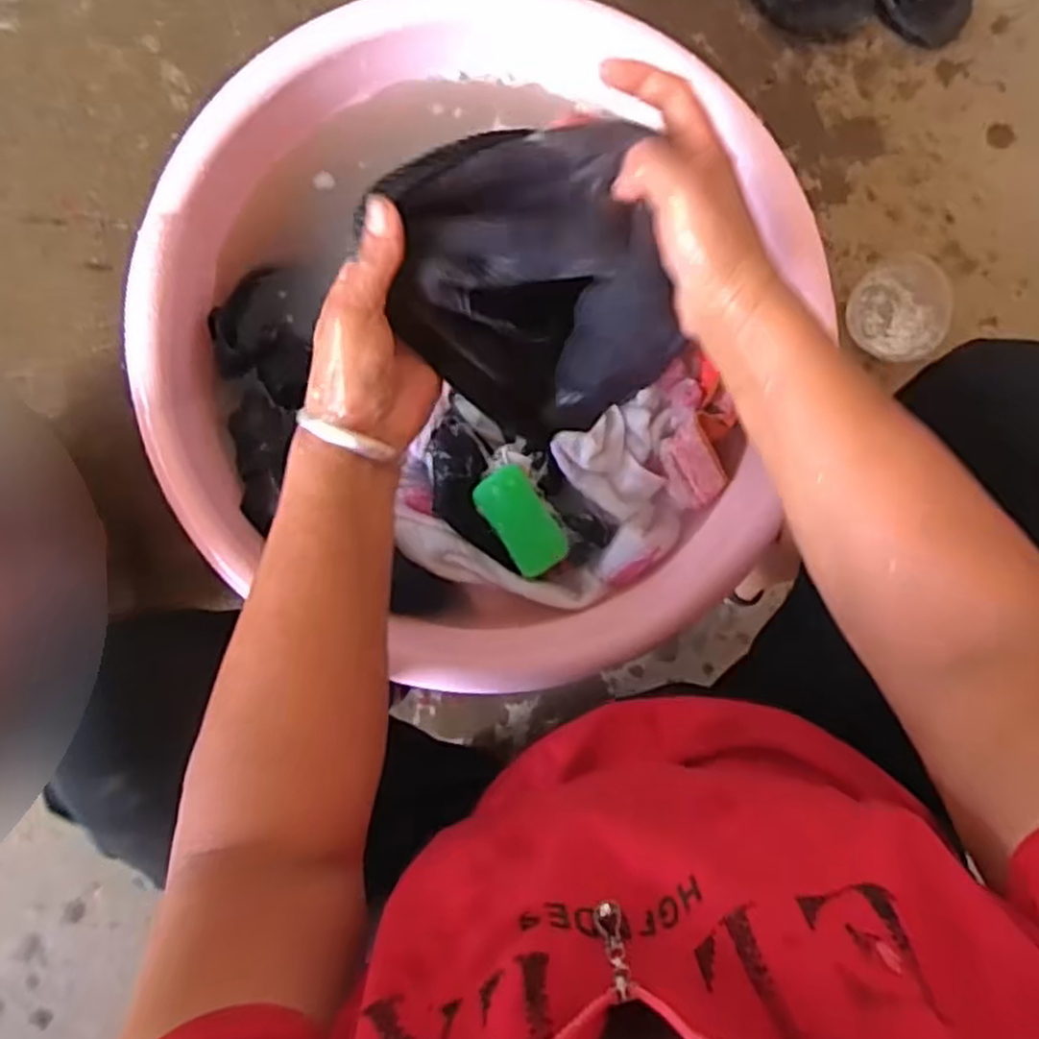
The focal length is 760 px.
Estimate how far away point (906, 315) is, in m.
0.838
